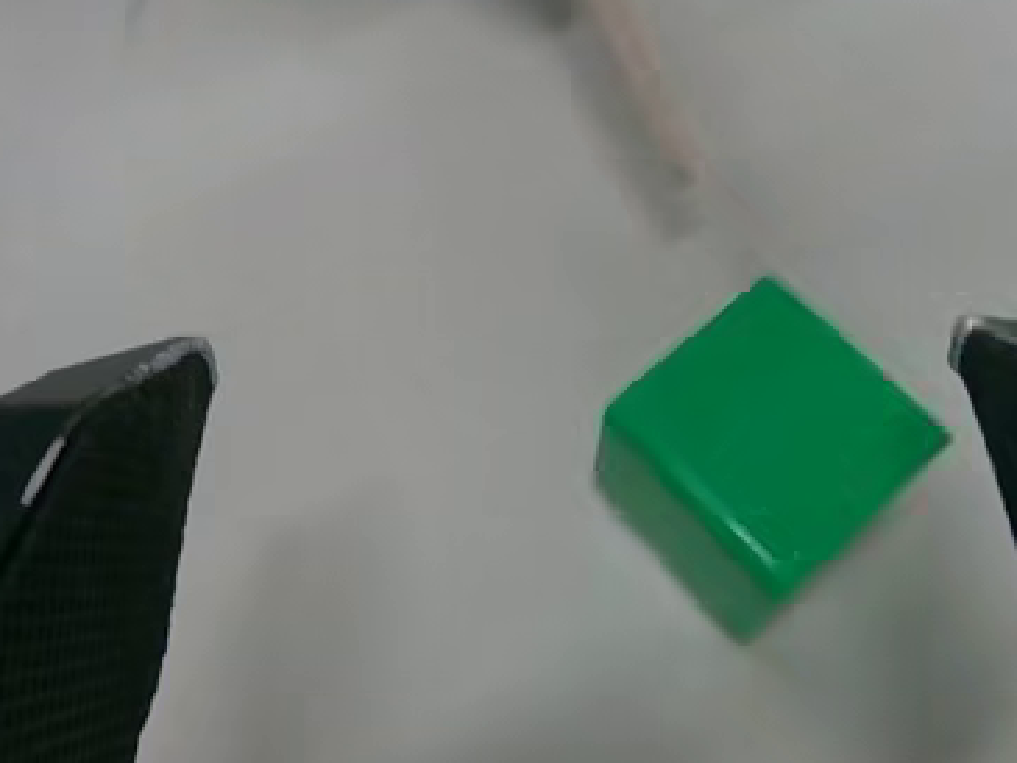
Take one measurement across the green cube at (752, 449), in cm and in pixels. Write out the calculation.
Physical size ≈ 3.0 cm
Endpoints: (660, 357), (852, 548)
Size in the image = √((852 - 660)² + (548 - 357)²) = 271 px
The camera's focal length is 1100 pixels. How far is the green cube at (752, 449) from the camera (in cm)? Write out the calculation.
Depth = focal length × physical size / size in the image = 1100 × 3.0 / 271 = 12.2 cm
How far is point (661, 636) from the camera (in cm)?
13.8
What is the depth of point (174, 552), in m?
0.091
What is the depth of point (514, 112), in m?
0.177
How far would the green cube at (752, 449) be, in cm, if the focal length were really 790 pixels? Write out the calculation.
Depth = focal length × physical size / size in the image = 790 × 3.0 / 271 = 8.7 cm
